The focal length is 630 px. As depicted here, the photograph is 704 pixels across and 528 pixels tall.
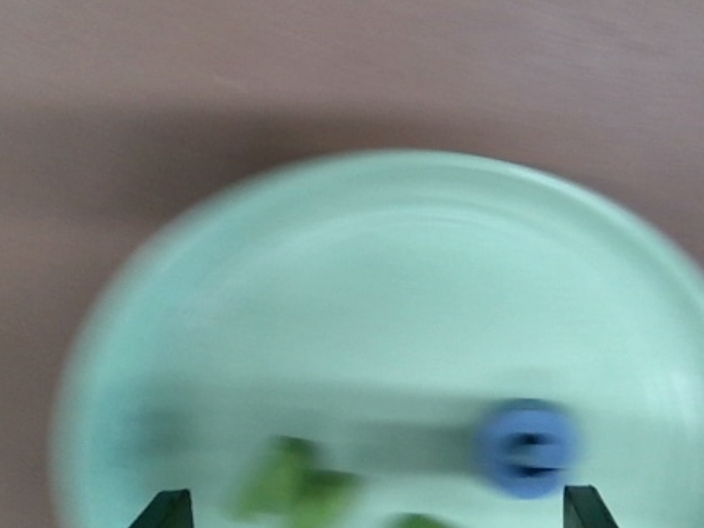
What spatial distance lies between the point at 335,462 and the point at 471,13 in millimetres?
140

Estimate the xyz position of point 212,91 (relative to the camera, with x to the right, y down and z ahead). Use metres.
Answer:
(-0.039, -0.048, 0.181)

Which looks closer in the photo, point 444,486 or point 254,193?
point 254,193

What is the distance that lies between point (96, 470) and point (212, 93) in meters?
0.113

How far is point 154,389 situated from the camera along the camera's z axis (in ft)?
0.628

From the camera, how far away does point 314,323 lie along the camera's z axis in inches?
7.43

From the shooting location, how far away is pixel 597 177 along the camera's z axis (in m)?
0.172

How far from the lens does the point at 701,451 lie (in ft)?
0.572

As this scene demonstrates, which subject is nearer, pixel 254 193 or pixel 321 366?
pixel 254 193

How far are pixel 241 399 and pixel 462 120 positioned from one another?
0.107 m

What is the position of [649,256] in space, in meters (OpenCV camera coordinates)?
(0.077, -0.002, 0.155)

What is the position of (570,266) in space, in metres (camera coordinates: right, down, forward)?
(0.062, 0.001, 0.172)

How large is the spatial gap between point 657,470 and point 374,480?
0.290ft

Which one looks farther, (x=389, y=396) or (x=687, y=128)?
(x=389, y=396)

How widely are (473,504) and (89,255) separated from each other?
142mm

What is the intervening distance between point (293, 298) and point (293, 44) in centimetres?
7.2

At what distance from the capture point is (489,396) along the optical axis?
188 mm

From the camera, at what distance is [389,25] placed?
170 millimetres

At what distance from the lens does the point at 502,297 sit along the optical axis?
0.587 ft

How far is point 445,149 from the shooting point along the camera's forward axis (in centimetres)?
17.6

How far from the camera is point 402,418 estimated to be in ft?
0.635
